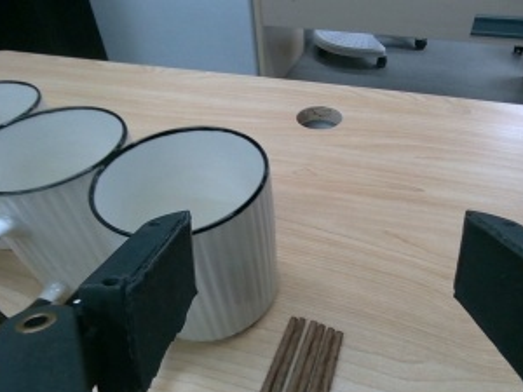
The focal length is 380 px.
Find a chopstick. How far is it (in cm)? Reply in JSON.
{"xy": [309, 378], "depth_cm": 20.4}
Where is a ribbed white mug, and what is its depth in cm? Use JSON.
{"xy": [196, 169], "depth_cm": 22.8}
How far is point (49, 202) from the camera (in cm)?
18.5
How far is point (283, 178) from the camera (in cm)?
33.6
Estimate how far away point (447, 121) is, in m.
0.40
